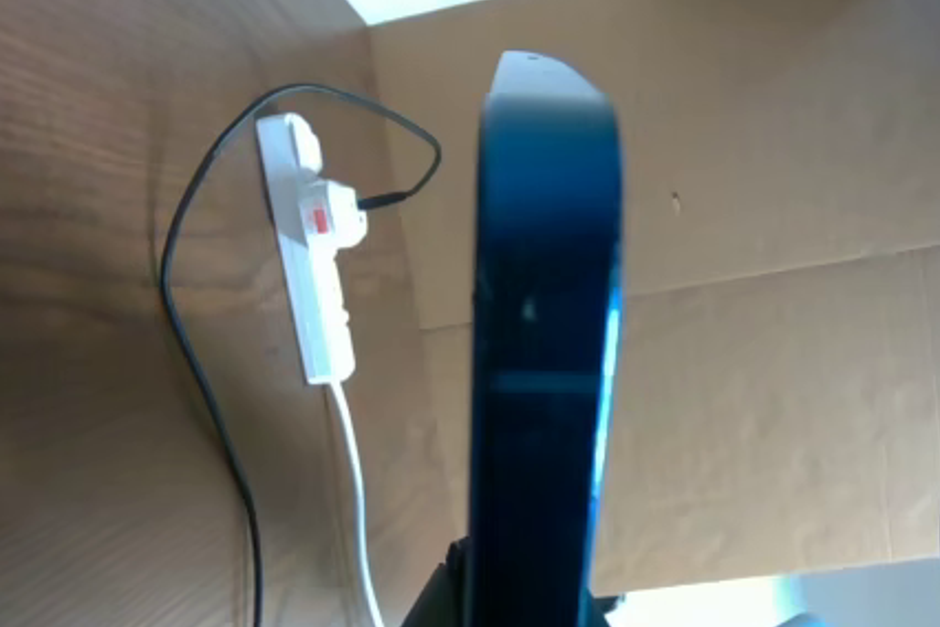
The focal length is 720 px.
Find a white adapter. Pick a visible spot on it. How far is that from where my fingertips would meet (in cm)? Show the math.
Where the fingertips would meet: at (506, 603), depth ≈ 9.5 cm
White adapter: at (318, 219), depth ≈ 53.1 cm
Ahead = object depth − fingertip depth = 53.1 − 9.5 = 43.6 cm
Right of the fingertips ≈ -14.3 cm
Down from the fingertips ≈ -13.0 cm
Distance = √(ahead² + right² + down²) = √(43.6² + (-14.3)² + (-13.0)²) = 47.7 cm
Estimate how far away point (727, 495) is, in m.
0.96
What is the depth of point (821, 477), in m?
0.94
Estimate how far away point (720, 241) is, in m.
0.92
